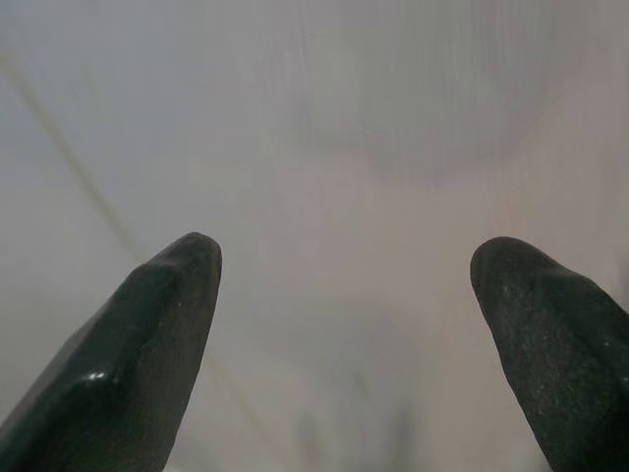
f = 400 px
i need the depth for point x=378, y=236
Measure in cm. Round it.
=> Around 21 cm.
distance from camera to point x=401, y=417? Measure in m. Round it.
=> Roughly 0.34 m from the viewpoint.
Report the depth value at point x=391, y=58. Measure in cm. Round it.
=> 15 cm, roughly.
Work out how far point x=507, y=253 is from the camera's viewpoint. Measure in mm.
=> That's 89 mm.
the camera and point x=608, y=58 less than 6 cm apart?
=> no
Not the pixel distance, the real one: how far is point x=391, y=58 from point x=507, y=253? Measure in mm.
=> About 93 mm, straight-line.
